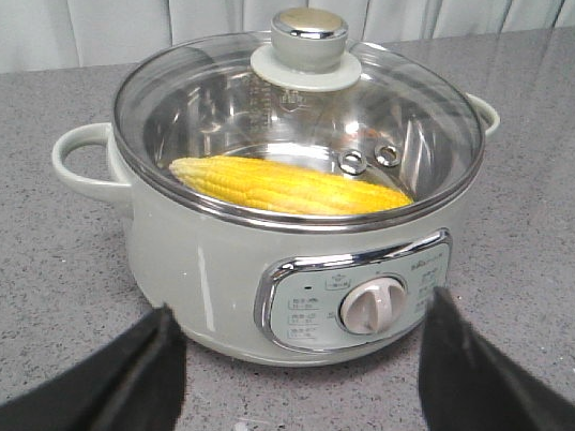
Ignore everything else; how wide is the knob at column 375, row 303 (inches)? Approximately 1.6 in.
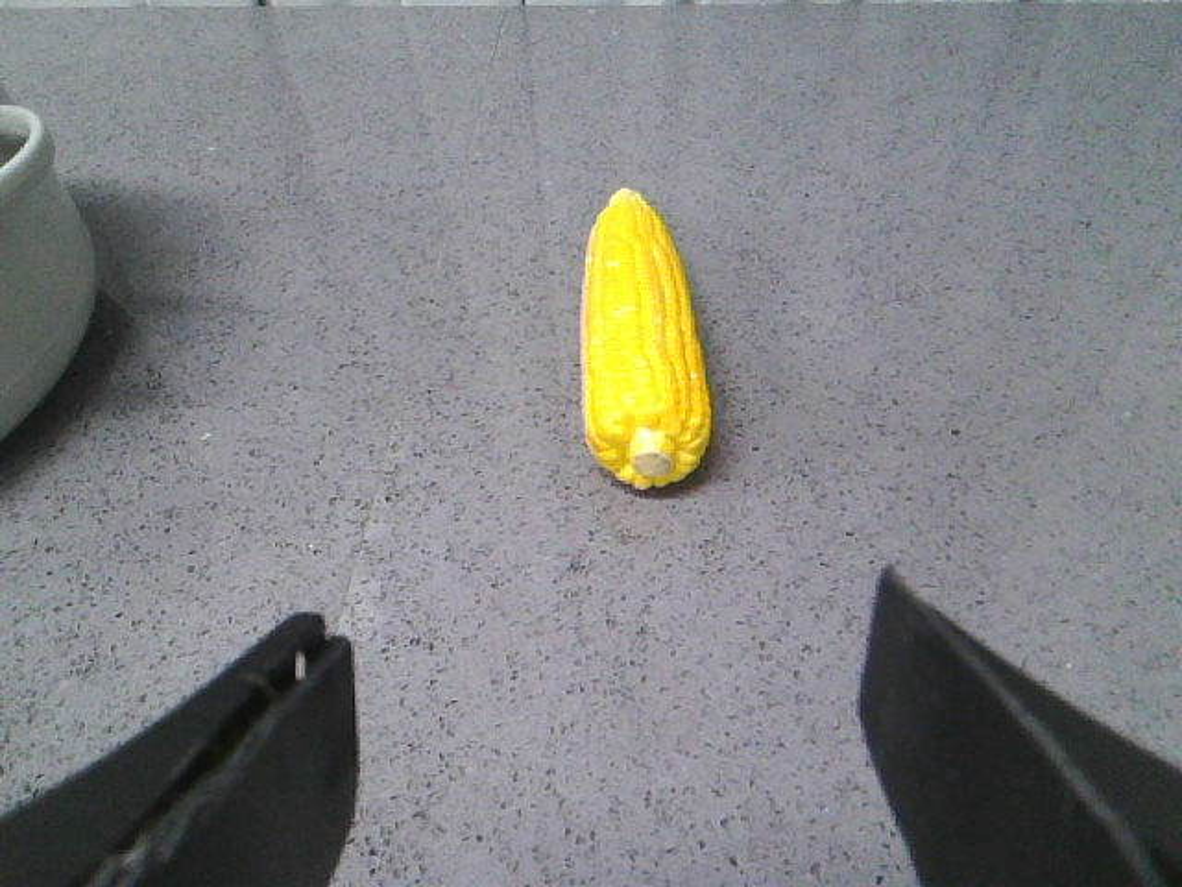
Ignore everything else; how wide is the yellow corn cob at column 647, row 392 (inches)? Approximately 1.8 in.
